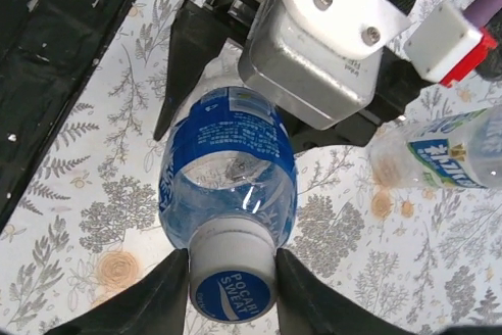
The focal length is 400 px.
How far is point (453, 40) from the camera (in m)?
0.118
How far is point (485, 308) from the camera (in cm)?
53.9
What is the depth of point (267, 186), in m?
0.160
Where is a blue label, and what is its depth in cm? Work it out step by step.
Location: (229, 296)
Opposite edges: (195, 296), (270, 296)
Size in pixels = 270 - 195 = 75 px
True size: about 2.5 cm
Distance = focal length * true size / size in pixels = 400 * 2.5 / 75 = 13.3 cm
